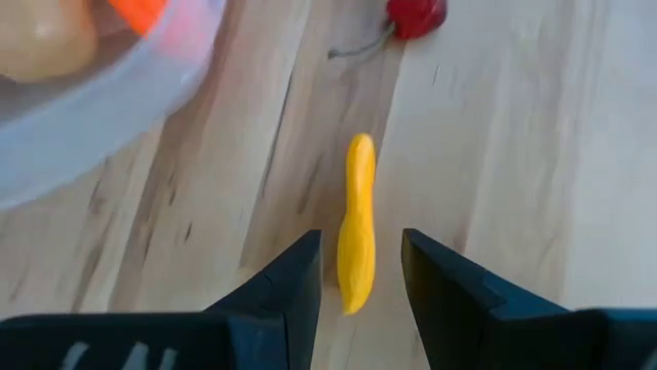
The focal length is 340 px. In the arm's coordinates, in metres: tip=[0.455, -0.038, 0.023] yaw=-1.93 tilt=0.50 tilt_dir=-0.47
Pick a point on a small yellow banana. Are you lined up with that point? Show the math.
Small yellow banana: pixel (358, 218)
Going straight down, the gripper lands at: (363, 242)
Error right in the picture ≈ -0.002 m
Error up in the picture ≈ 0.008 m
Picture right, in the arm's axes = (cos(yaw), sin(yaw)) = (cos(-1.93), sin(-1.93)) = (-0.352, -0.936)
Picture up, in the arm's axes = (-sin(yaw), cos(yaw)) = (0.936, -0.352)
Move = error right * picture right + error up * picture up = -0.002 * (-0.352, -0.936) + 0.008 * (0.936, -0.352) = (0.008, -0.001) m
New position = tip + move = (0.455, -0.038) + (0.008, -0.001) = (0.463, -0.039) m
Length of the move = sqrt(0.008^2 + (-0.001)^2) = 0.008 m
Lined up (within 0.02 m)? 0.008 < 0.02, so yes
